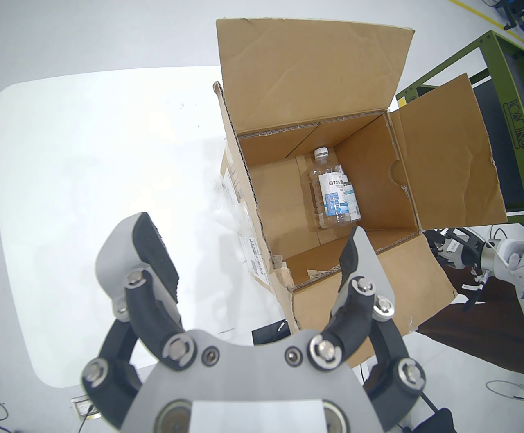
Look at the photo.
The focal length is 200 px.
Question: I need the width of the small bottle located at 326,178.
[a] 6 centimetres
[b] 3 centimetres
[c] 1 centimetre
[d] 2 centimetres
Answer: [a]

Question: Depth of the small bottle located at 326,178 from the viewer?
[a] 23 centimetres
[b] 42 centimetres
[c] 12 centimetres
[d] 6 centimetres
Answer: [b]

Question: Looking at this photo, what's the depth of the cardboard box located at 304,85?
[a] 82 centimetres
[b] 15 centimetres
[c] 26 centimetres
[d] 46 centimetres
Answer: [c]

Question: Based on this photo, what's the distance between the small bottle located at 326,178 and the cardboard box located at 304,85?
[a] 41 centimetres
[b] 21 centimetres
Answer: [b]

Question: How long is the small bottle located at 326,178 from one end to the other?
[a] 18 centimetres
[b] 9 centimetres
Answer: [a]

